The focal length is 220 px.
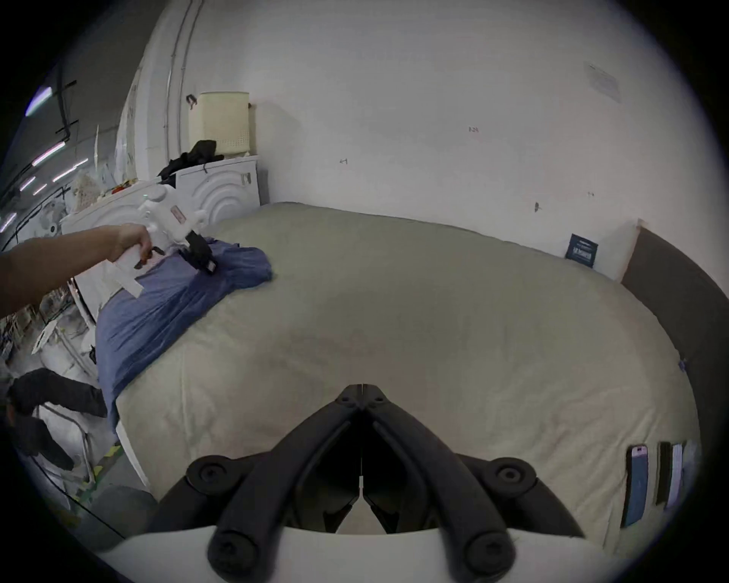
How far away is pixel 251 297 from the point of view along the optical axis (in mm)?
392

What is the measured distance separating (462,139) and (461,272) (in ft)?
2.215

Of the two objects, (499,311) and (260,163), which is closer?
(499,311)

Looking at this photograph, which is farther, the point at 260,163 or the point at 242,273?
the point at 260,163

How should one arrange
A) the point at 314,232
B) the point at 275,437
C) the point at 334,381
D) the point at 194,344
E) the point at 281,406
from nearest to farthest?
the point at 275,437, the point at 281,406, the point at 334,381, the point at 194,344, the point at 314,232

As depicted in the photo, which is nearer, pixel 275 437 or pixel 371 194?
pixel 275 437

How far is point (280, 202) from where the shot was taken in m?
1.330

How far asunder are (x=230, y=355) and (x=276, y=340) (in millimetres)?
77

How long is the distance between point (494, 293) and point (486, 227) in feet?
1.966

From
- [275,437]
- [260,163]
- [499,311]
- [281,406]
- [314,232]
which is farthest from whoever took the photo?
[260,163]

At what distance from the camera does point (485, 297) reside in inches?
16.18

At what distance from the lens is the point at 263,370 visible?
25.7 centimetres

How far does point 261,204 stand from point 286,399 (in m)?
1.584

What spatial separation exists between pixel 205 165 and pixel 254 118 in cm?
61.0

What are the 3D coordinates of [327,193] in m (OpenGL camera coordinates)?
(-0.216, 0.565, -1.149)

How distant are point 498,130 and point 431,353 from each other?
96.1 cm

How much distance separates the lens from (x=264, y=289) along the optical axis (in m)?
0.414

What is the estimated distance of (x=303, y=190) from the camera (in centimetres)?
120.5

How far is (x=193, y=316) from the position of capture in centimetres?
32.7

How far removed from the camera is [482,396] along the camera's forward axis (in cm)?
22.7

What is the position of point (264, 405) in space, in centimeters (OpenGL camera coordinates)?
(-11.9, -13.5, -21.6)

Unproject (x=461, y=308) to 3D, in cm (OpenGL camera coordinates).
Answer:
(18.2, -3.0, -38.0)

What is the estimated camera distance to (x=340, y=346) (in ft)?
0.982
